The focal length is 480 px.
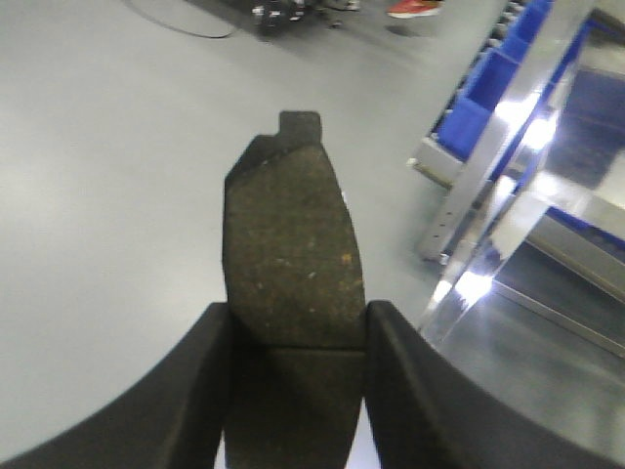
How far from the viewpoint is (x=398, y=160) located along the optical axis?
173.3cm

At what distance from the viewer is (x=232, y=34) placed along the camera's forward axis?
2.181 m

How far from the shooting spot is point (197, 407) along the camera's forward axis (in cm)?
8.1

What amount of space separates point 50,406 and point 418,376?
113.9 cm

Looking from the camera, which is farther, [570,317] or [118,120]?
[118,120]

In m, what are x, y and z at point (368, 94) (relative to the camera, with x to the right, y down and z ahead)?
(0.291, -0.499, 2.022)

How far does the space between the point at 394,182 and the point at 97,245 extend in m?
0.953

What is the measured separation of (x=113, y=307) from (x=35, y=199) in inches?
17.02

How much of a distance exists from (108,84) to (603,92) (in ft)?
5.257

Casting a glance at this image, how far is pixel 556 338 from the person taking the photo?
134.1 centimetres

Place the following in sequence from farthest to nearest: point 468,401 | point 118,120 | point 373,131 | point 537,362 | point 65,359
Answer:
point 373,131, point 118,120, point 537,362, point 65,359, point 468,401

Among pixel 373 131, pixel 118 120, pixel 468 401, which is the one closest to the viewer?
pixel 468 401

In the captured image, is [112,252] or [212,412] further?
[112,252]

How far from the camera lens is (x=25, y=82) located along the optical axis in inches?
67.38

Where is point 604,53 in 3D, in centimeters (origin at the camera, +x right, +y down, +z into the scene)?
(51.5, -26.9, 81.5)

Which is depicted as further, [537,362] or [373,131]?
[373,131]

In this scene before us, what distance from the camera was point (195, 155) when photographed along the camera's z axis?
5.266ft

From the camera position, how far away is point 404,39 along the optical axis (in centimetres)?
240.0

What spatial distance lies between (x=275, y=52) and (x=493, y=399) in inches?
86.46

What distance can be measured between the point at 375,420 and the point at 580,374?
143.1cm

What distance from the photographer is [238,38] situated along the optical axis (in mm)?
2167

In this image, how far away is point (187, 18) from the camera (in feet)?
7.270

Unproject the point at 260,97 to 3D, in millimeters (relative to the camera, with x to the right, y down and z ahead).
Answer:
(-154, -457, 1900)
